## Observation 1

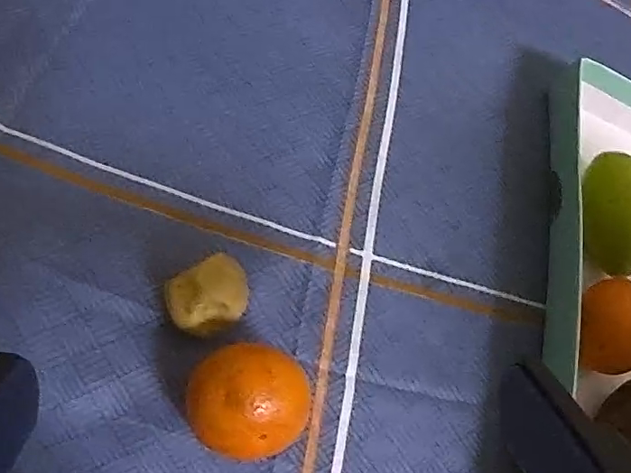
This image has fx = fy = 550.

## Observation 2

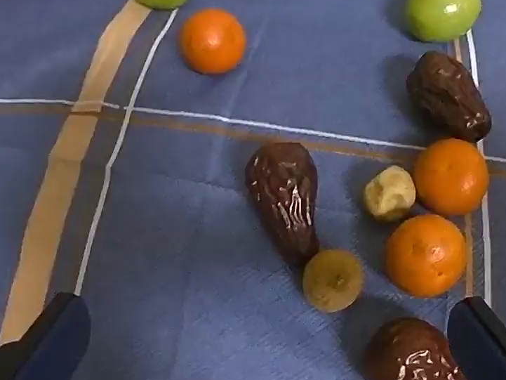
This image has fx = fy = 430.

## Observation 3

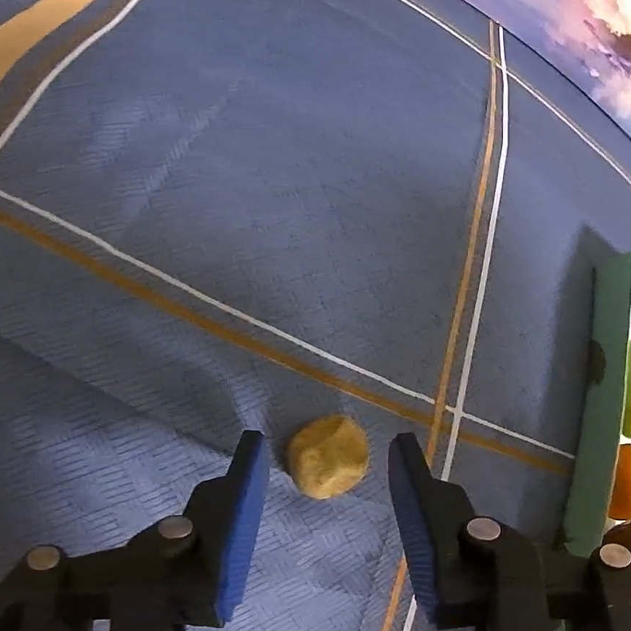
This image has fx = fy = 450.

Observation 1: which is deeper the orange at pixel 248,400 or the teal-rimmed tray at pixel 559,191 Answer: That would be the teal-rimmed tray.
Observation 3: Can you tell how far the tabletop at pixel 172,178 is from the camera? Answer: Approximately 14.4 cm.
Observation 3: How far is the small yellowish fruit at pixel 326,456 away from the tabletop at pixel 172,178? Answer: That's roughly 10.6 cm.
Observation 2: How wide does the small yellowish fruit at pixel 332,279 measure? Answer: Around 2.6 cm, I'd say.
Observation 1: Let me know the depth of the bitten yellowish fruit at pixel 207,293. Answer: Maybe 15.9 cm.
